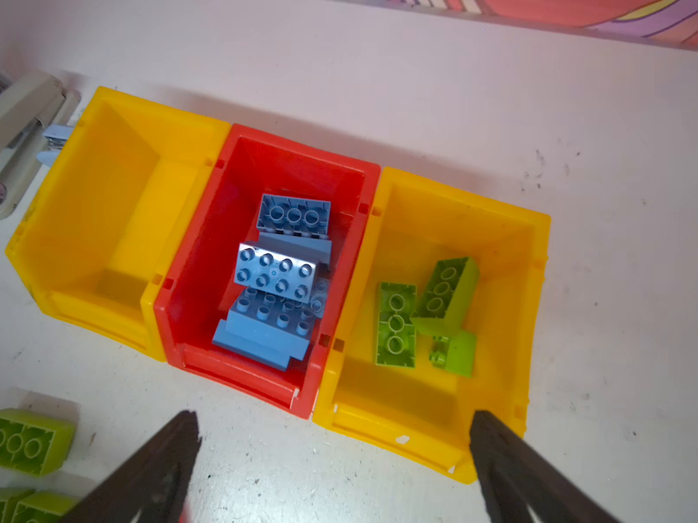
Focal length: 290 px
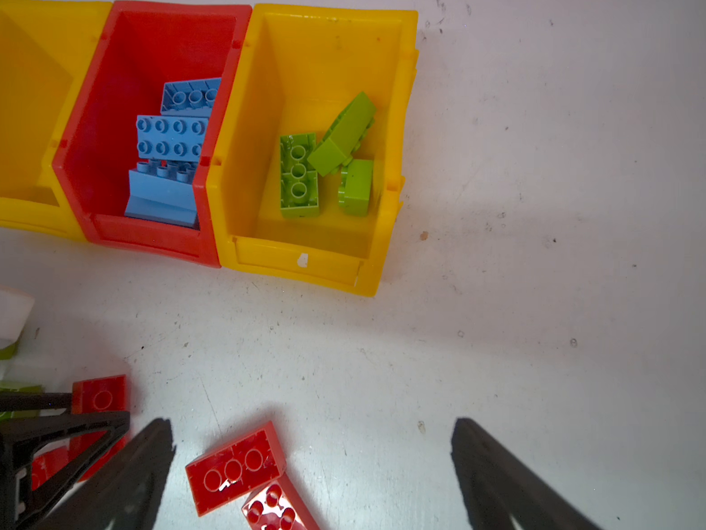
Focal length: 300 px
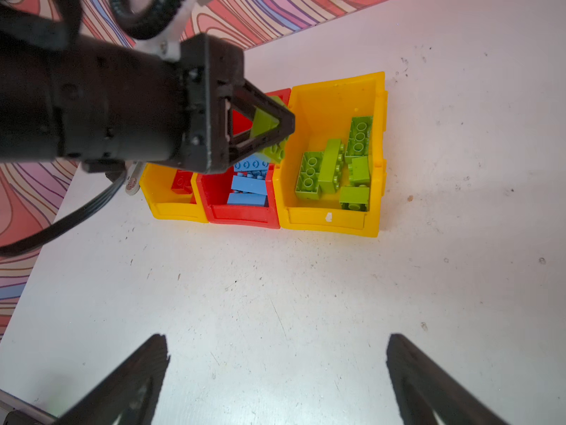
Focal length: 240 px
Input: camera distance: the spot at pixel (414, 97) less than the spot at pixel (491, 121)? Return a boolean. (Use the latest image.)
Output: False
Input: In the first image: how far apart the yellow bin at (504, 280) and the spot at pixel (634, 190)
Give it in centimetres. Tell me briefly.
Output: Looks like 19.7 centimetres.
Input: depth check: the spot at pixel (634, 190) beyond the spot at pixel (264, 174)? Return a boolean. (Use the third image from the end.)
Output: True
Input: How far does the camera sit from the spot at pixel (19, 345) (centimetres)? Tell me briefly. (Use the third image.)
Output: 46.1 centimetres or so.
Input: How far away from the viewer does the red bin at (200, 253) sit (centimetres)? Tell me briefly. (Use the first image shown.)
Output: It's about 20.9 centimetres away.
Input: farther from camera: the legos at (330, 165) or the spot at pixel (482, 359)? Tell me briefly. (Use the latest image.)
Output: The legos at (330, 165), I'd say.
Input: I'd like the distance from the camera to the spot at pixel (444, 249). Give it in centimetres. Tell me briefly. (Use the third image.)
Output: It's about 27.1 centimetres away.
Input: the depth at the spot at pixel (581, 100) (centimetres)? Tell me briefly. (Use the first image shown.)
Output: Roughly 32.8 centimetres from the viewpoint.
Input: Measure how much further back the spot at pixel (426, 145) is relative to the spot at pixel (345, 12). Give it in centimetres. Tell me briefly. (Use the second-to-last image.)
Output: Roughly 6.6 centimetres farther from the camera.
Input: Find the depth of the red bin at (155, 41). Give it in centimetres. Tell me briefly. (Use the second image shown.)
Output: About 23.6 centimetres.
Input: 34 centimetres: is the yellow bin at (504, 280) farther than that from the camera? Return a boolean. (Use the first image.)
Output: False
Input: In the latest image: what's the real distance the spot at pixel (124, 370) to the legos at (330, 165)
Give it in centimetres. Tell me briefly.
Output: Looks like 29.0 centimetres.
